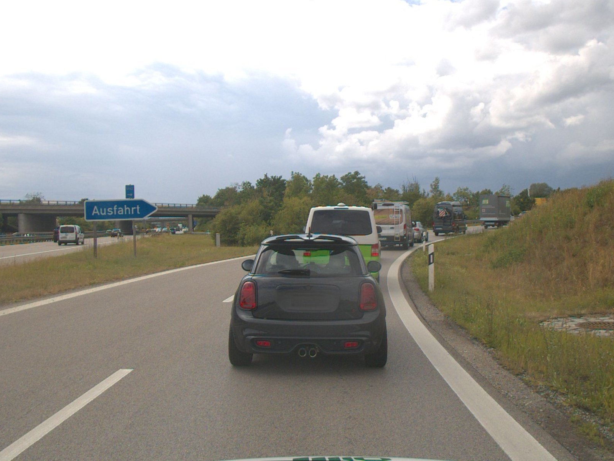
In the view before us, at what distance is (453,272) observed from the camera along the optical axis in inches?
773

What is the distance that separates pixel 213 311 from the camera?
36.5ft

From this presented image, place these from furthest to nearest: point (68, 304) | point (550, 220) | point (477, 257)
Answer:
point (477, 257) > point (550, 220) > point (68, 304)

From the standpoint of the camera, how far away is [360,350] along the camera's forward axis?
633cm

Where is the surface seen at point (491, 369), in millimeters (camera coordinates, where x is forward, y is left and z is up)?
(7048, -2093, -1503)

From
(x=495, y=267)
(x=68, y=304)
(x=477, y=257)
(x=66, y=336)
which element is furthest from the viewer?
(x=477, y=257)

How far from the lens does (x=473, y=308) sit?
36.1ft

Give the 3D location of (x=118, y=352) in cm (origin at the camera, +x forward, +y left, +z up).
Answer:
(764, 232, -142)

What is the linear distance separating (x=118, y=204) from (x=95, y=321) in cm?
2127

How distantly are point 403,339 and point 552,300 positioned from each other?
5.28m

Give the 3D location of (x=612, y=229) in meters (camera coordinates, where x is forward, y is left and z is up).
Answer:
(17.04, -8.42, 0.03)

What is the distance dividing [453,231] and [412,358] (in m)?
41.8

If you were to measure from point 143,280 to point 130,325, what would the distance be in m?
7.51

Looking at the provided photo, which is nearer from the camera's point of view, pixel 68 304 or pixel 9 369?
pixel 9 369

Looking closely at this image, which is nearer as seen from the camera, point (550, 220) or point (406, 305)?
point (406, 305)

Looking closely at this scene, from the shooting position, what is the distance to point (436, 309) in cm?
1184

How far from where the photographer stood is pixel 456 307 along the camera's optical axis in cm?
1113

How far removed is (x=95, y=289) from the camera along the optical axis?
14395mm

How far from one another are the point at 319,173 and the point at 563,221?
54661 mm

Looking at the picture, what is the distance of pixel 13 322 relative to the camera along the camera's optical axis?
9777 mm

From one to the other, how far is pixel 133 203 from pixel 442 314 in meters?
22.1

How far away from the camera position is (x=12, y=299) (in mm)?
12314

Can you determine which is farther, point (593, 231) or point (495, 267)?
point (495, 267)
